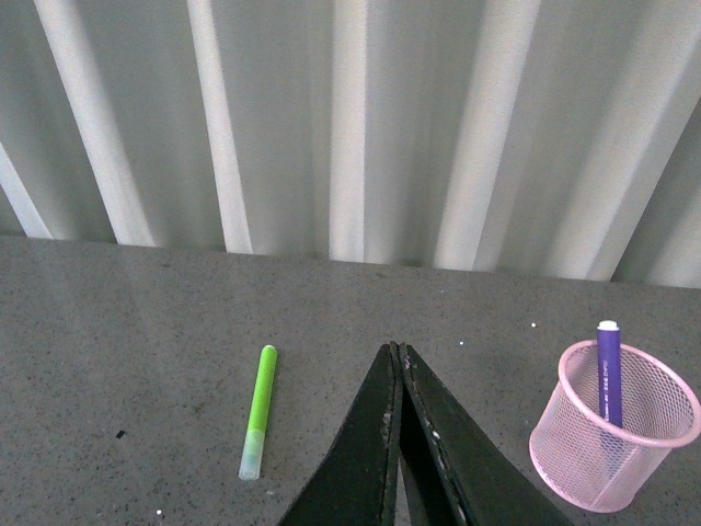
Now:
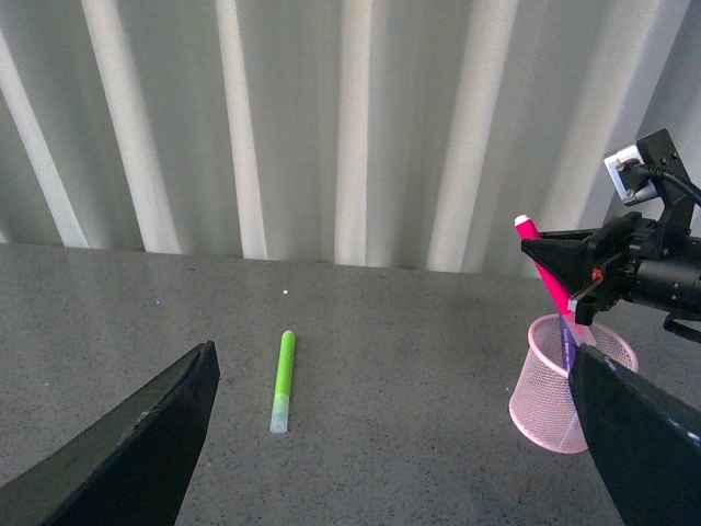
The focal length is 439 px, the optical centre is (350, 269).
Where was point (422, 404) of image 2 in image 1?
hidden
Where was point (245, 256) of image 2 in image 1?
[228, 250]
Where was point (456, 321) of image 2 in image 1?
[466, 332]
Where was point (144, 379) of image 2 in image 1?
[95, 405]
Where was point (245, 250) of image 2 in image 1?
[228, 243]
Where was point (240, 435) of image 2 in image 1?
[202, 483]
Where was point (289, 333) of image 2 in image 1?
[270, 348]
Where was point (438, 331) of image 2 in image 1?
[445, 345]
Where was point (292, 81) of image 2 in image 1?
[276, 46]
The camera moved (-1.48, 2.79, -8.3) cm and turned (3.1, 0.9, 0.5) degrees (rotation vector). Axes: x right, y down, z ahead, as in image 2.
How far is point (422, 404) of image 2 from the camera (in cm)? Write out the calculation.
Match in image 1: hidden, so can't triangulate
Depth ~ 44.6 cm
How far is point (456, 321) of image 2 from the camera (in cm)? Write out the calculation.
Match in image 1: (466, 332)
Lens distortion: small
With the camera's turn undone = (466, 332) rotated by (-3.1, -0.9, -0.5) degrees = (460, 355)
Shift in y = 355 - 321 = 34 px
Pixels from centre = 355 - 269 = 86 px
Depth = (focal length * move down - pixels from centre * move ahead) / shift = (439 * 2.79 - 86 * (-8.3)) / 34 = (1224.81 - (-713.8)) / 34 = 1938.61 / 34 = 57.0 cm
